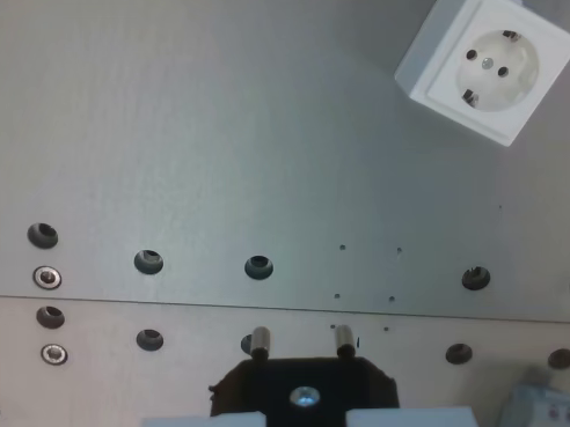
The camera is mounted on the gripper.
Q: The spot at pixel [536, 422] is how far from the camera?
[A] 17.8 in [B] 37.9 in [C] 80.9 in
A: [A] 17.8 in
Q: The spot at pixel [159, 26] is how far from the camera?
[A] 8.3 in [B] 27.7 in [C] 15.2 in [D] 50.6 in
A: [C] 15.2 in
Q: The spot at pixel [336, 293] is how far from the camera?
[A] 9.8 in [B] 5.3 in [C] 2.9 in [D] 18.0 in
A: [D] 18.0 in
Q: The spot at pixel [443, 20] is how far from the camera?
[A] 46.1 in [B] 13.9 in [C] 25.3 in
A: [B] 13.9 in
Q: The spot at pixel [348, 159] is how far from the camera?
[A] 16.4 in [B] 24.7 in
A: [A] 16.4 in
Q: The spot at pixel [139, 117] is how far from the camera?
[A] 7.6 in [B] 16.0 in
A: [B] 16.0 in
